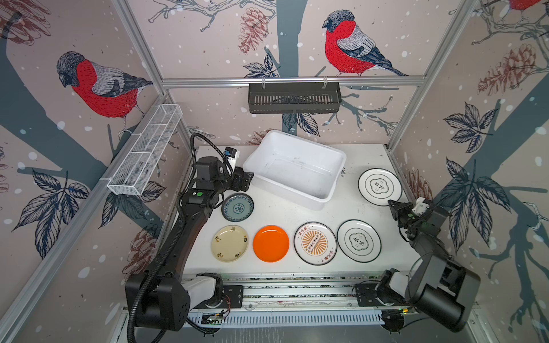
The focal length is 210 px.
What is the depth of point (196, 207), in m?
0.53
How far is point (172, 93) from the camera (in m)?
1.00
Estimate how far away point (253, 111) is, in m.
0.93
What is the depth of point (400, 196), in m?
0.87
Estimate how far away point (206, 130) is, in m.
1.19
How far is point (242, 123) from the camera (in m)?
1.15
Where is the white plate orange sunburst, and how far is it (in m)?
(314, 243), 0.868 m
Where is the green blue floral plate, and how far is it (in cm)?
(237, 207), 98.5 cm
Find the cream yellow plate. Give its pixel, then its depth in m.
(230, 241), 0.876 m
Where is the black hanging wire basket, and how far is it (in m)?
(285, 98), 1.071 m
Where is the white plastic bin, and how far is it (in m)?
(302, 170), 1.128 m
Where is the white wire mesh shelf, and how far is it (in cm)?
(151, 134), 85.4 cm
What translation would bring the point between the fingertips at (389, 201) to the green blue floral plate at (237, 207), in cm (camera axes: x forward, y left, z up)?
10.9, 66.4, -4.9
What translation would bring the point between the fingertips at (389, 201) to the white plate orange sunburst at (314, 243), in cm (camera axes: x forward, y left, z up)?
-0.8, 31.6, -17.4
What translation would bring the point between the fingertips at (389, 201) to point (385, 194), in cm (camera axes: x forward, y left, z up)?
1.8, 1.0, 2.4
